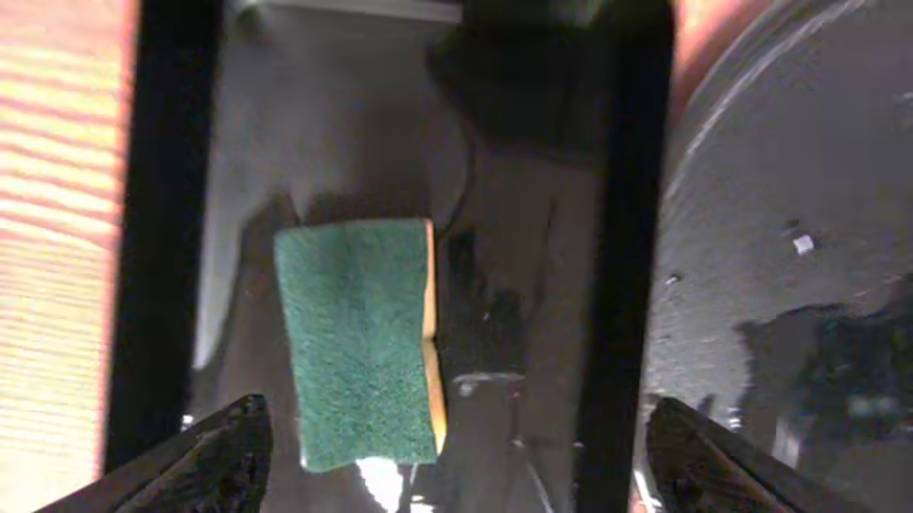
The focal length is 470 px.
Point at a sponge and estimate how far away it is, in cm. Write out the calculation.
Pixel: (357, 342)
Edges: (352, 221), (370, 458)
Span in the image = √((370 − 352)² + (458 − 221)²) = 238 px
True span ≈ 8.7 cm
Depth = focal length × true span / span in the image = 470 × 8.7 / 238 = 17.2 cm
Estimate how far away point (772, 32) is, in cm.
19.9
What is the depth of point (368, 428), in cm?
16.7
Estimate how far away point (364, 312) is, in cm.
16.7
